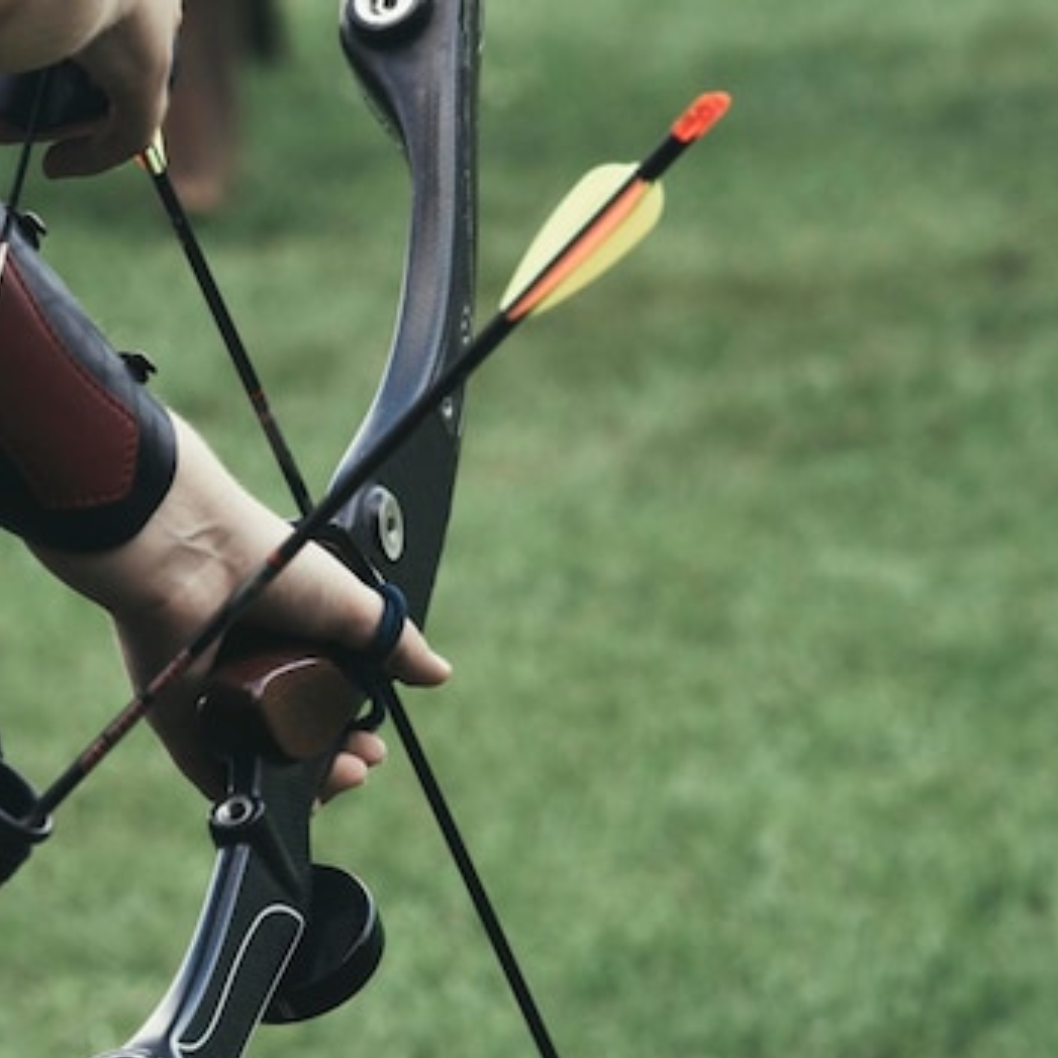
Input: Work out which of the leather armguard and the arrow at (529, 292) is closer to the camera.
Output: The arrow.
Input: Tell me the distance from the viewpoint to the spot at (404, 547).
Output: Approx. 2.36 m.
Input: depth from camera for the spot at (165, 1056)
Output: Approx. 2.10 m.
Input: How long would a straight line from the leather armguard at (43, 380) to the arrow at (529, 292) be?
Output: Approx. 0.35 m.
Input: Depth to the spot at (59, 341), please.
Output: Approx. 2.23 m.
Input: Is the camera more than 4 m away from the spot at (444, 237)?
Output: No.
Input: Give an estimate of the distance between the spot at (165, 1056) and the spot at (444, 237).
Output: Approx. 0.47 m.
